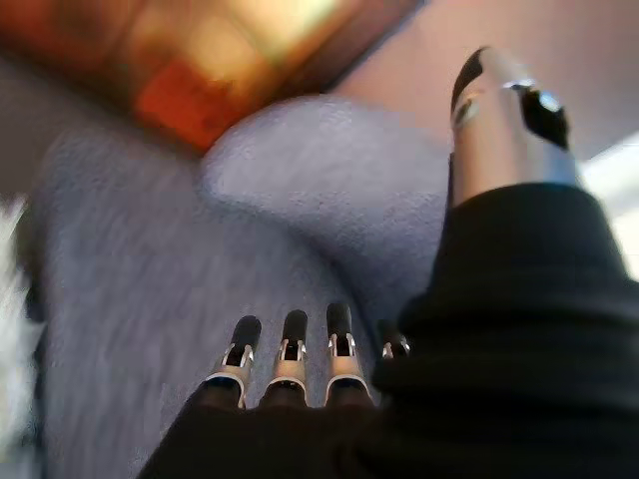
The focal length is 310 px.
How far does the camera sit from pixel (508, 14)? That's 31.5 in.
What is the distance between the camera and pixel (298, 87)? Somewhere near 44.1 in.
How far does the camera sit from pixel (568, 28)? Around 27.9 in.
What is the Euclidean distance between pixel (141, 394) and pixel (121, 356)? They're about 1.7 in apart.
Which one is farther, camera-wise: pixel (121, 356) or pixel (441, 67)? Pixel (441, 67) is further.
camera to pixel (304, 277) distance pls Roughly 24.3 in from the viewpoint.
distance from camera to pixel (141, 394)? Its depth is about 11.9 in.
